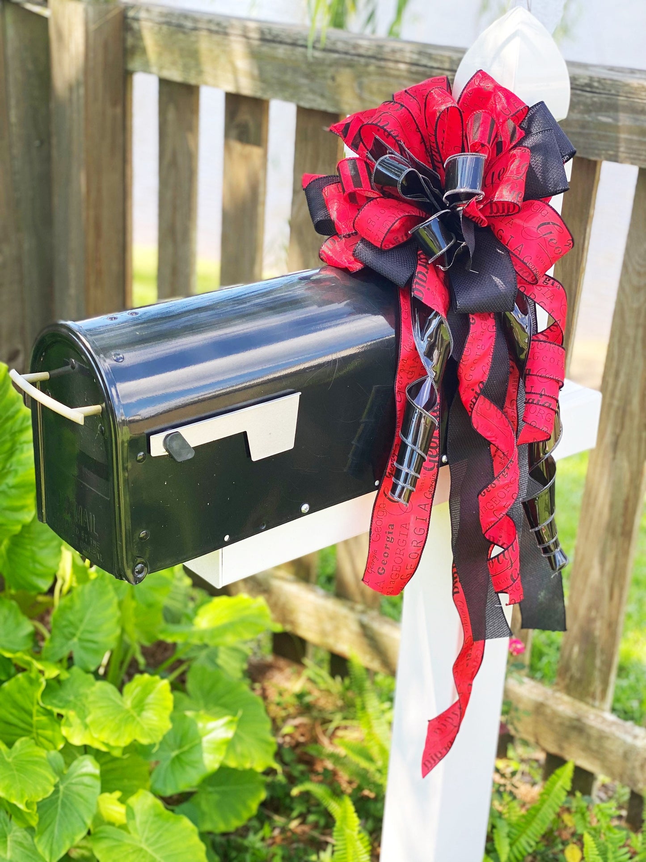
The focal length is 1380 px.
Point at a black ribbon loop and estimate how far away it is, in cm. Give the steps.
Position in the image: (545, 153)
Edges: (542, 102), (548, 197)
Apparent span = √((548 − 542)² + (197 − 102)²) = 95 px
True span ≈ 8.9 cm
Depth = focal length × true span / apparent span = 1380 × 8.9 / 95 = 129.3 cm
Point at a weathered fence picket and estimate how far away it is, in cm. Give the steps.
Position in the image: (177, 188)
Edges: (176, 295), (179, 83)
Apparent span = √((179 − 176)² + (295 − 83)²) = 212 px
True span ≈ 35.7 cm
Depth = focal length × true span / apparent span = 1380 × 35.7 / 212 = 232.4 cm
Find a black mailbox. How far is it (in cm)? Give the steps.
Position in the image: (213, 415)
Edges: (37, 483), (394, 346)
Apparent span = √((394 − 37)² + (483 − 346)²) = 382 px
True span ≈ 34.1 cm
Depth = focal length × true span / apparent span = 1380 × 34.1 / 382 = 123.2 cm
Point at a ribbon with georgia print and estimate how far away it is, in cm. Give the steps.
Position in the image: (484, 314)
Edges: (443, 81), (448, 748)
Apparent span = √((448 − 443)² + (748 − 81)²) = 667 px
True span ≈ 63.7 cm
Depth = focal length × true span / apparent span = 1380 × 63.7 / 667 = 131.8 cm
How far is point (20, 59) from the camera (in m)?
2.362
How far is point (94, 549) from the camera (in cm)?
122.4
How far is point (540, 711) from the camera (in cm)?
211.8
